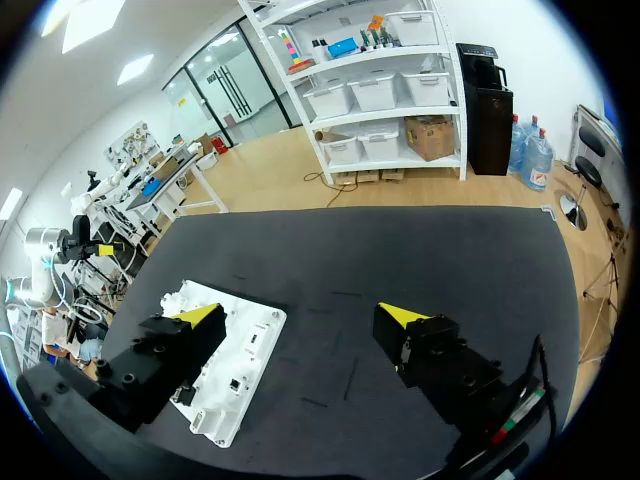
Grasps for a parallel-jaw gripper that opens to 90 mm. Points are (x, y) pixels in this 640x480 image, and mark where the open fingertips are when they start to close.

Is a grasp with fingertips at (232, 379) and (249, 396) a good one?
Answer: Yes

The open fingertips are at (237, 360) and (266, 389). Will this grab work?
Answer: No

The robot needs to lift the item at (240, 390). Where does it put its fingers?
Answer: [[240, 402], [243, 372]]

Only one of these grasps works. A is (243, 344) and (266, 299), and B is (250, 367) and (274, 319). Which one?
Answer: B

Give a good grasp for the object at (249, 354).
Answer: [[243, 331], [280, 354]]

